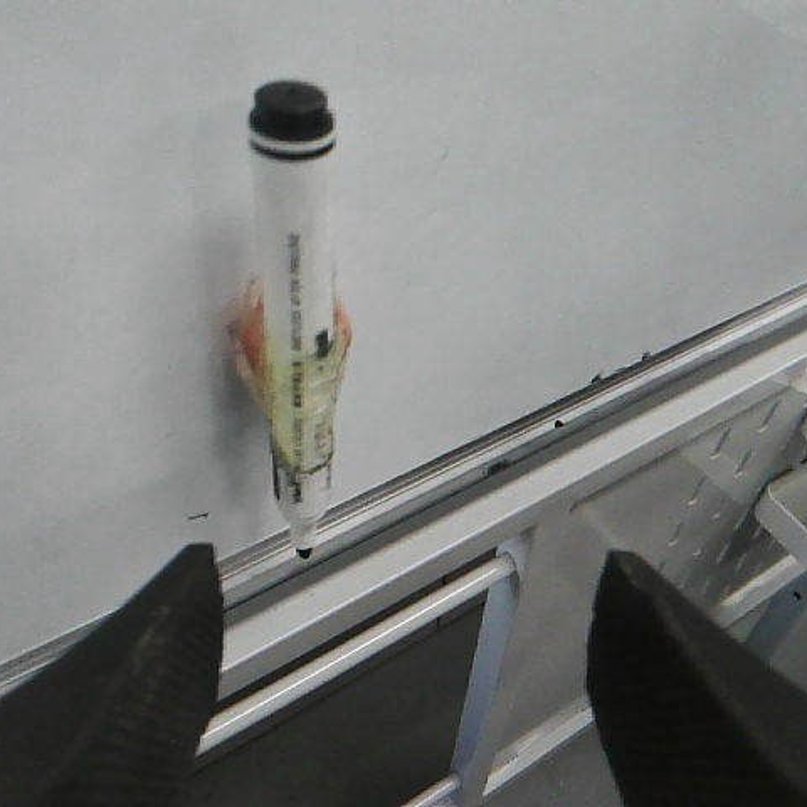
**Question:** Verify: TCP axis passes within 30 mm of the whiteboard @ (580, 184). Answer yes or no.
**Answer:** No.

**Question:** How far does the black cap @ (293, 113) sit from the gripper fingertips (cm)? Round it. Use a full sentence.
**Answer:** The black cap @ (293, 113) sits 8 cm from the gripper's fingertips.

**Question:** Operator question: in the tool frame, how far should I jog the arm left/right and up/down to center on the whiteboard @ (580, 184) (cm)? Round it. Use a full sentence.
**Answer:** Aligning the claw with the whiteboard @ (580, 184) in the end effector's frame takes 5 cm right and 4 cm up.

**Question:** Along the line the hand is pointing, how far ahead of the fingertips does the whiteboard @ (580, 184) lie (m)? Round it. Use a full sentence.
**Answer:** Measured along the approach axis, the fingertips are short of the whiteboard @ (580, 184) by 0.14 m.

